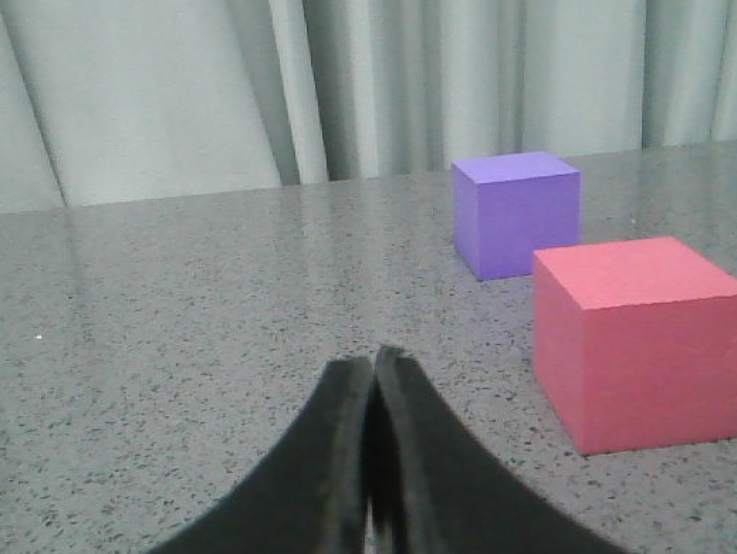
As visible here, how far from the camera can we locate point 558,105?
0.66 meters

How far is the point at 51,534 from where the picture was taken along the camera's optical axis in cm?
24.4

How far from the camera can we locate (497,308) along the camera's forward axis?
373 mm

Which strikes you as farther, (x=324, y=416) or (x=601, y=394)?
(x=601, y=394)

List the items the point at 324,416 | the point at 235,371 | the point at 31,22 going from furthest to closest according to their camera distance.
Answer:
the point at 31,22 > the point at 235,371 > the point at 324,416

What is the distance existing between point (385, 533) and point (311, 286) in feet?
1.09

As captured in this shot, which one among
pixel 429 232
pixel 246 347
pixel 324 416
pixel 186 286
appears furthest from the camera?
pixel 429 232

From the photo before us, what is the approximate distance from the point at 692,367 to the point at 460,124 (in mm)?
442

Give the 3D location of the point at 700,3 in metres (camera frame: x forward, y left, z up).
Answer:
(0.624, -0.301, 0.248)

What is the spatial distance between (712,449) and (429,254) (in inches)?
9.09

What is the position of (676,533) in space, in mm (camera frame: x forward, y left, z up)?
(221, -95, -79)

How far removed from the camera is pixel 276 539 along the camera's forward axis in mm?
67

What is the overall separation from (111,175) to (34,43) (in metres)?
0.13

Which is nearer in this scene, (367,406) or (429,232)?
(367,406)

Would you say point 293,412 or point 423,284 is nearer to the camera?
point 293,412

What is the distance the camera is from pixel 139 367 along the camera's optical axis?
347 mm

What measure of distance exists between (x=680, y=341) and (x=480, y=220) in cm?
16.8

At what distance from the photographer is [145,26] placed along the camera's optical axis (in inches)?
23.14

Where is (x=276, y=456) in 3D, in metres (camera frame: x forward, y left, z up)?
(0.086, 0.011, -0.022)

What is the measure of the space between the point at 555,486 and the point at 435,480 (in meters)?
0.18

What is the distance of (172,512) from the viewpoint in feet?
0.81

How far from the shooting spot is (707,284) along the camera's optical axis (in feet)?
0.80

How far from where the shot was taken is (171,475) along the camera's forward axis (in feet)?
0.88
